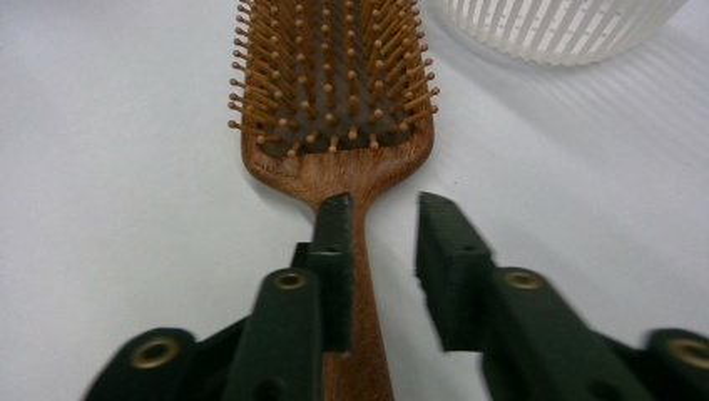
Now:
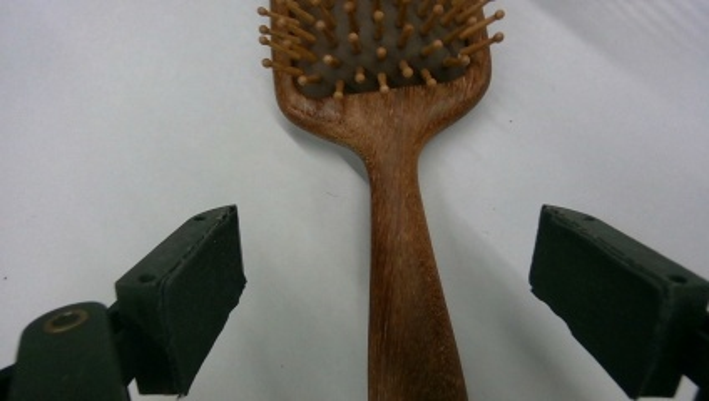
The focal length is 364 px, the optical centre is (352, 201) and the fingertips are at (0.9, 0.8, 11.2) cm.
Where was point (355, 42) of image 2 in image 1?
[308, 109]
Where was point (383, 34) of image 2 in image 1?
[337, 103]
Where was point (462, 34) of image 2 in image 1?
[405, 105]
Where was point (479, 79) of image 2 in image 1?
[421, 144]
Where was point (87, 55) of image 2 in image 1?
[81, 114]
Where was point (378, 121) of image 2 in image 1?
[330, 177]
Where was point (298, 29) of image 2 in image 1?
[263, 97]
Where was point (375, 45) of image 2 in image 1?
[326, 113]
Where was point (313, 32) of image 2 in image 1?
[275, 100]
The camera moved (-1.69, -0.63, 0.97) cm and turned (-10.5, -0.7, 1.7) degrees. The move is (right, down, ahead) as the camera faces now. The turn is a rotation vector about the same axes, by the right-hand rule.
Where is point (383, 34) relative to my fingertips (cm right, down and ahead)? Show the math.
Match in image 1: (337, 103)
Lens distortion: small
With the camera's turn undone = (337, 103) rotated by (10.5, 0.7, -1.7) degrees = (336, 27)
Shift in x = 336 − 383 = -47 px
Pixels from centre = 336 − 352 = -16 px
Depth = (focal length × move right − pixels from centre × move ahead) ÷ shift = (364 × (-1.69) − (-16) × 0.97) ÷ (-47) = (-615.16 − (-15.52)) ÷ (-47) = -599.64 ÷ (-47) = 12.8 cm
Right of the camera = (x − centre x) × depth ÷ focal length = (383 − 352) × 12.8 ÷ 364 = 1.1 cm
Down from the camera = (y − centre y) × depth ÷ focal length = (34 − 201) × 12.8 ÷ 364 = -5.9 cm
Offset = (right, down, depth) − fingertips = (1.1, -5.9, 12.8) − (0.9, 0.8, 11.2) = (0.2, -6.7, 1.6) cm
Would the fingertips close on that exact spot? no
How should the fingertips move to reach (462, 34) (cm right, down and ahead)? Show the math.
Match in image 1: (405, 105)
Lens distortion: small
With the camera's turn undone = (405, 105) rotated by (10.5, 0.7, -1.7) degrees = (409, 27)
Shift in x = 409 − 462 = -53 px
Pixels from centre = 409 − 352 = 57 px
Depth = (focal length × move right − pixels from centre × move ahead) ÷ shift = (364 × (-1.69) − 57 × 0.97) ÷ (-53) = (-615.16 − 55.29) ÷ (-53) = -670.45 ÷ (-53) = 12.7 cm
Right of the camera = (x − centre x) × depth ÷ focal length = (462 − 352) × 12.7 ÷ 364 = 3.8 cm
Down from the camera = (y − centre y) × depth ÷ focal length = (34 − 201) × 12.7 ÷ 364 = -5.8 cm
Offset = (right, down, depth) − fingertips = (3.8, -5.8, 12.7) − (0.9, 0.8, 11.2) = (2.9, -6.6, 1.5) cm
Would the fingertips close on that exact spot? no
